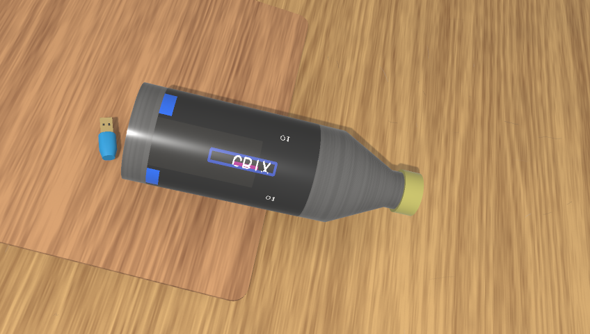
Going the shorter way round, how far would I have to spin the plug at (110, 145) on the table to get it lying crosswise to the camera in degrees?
78
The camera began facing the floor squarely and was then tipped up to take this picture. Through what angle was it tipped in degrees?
31
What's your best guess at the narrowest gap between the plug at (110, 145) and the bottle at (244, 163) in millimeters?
10
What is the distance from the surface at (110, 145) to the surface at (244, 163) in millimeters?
99
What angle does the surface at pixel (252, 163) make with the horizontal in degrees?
37
